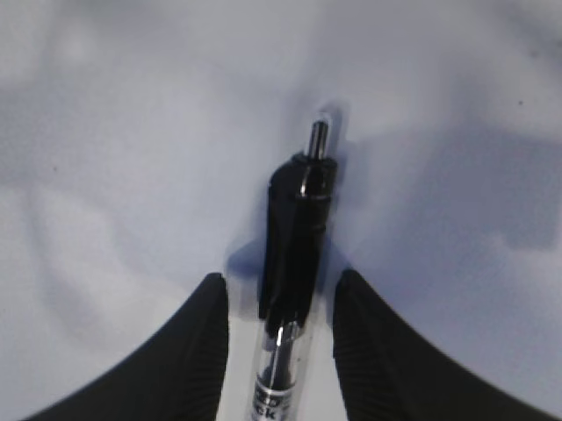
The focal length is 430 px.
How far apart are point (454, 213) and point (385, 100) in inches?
1.32

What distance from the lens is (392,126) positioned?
0.105 meters

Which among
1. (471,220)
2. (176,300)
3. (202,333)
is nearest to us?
(202,333)

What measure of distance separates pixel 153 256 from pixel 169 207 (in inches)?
0.67

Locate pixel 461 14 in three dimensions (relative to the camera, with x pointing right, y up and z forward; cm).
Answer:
(3.9, 3.9, 9.5)

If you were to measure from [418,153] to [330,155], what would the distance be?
0.021 m

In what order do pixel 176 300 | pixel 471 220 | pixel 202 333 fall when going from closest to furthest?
1. pixel 202 333
2. pixel 471 220
3. pixel 176 300

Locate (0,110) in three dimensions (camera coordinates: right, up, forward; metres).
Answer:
(-0.079, 0.023, 0.121)

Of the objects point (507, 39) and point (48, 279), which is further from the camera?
point (48, 279)

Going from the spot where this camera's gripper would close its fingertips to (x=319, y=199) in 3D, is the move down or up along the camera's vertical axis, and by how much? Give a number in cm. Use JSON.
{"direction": "up", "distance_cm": 2.4}

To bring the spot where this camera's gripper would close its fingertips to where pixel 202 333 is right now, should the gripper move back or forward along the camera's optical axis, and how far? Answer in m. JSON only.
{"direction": "back", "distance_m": 0.034}

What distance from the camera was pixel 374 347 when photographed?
0.080 m

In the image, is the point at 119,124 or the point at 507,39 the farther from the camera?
the point at 119,124

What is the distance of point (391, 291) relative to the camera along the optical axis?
0.389ft

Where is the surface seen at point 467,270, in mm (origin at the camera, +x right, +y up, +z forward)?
(48, -20, 113)

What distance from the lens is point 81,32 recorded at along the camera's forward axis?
111 mm

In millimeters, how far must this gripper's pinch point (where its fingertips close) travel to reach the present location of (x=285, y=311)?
9

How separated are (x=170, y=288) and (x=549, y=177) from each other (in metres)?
0.106

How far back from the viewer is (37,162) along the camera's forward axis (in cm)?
12.4

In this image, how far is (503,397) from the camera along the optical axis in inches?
2.53

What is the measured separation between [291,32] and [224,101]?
24 mm

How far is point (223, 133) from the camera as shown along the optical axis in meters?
0.113

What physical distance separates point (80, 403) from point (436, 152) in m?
0.089

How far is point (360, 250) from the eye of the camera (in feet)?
0.382

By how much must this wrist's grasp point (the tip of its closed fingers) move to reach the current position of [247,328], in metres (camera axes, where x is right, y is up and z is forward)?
(-0.010, -0.015, 0.009)

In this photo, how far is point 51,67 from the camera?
11.5cm

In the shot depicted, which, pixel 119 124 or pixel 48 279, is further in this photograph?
pixel 48 279
